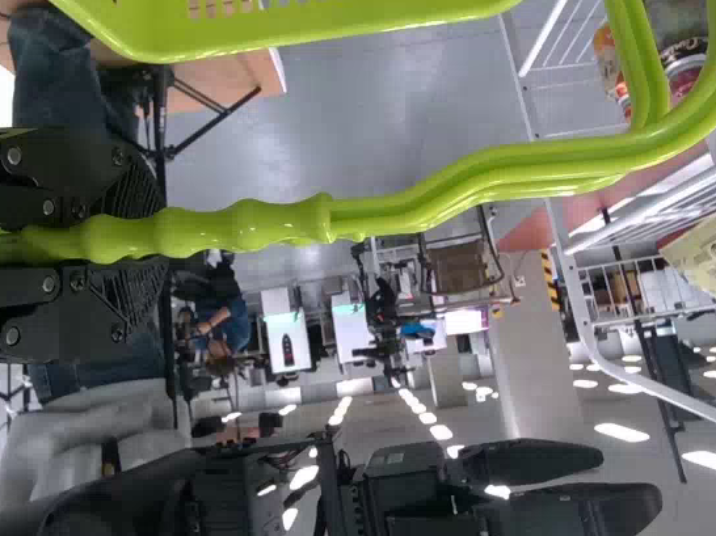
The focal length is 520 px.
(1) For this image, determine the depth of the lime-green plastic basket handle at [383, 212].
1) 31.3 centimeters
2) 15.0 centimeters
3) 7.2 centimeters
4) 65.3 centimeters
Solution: 2) 15.0 centimeters
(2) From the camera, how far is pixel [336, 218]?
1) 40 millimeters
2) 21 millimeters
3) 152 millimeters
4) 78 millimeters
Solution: 3) 152 millimeters
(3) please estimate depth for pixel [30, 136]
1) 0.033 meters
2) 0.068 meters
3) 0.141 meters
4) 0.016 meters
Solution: 3) 0.141 meters
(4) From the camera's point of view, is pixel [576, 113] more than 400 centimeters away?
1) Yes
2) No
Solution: 2) No
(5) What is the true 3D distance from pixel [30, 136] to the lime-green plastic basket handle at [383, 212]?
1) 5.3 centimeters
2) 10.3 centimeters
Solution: 2) 10.3 centimeters
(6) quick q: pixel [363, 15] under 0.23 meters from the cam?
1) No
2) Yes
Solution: 1) No
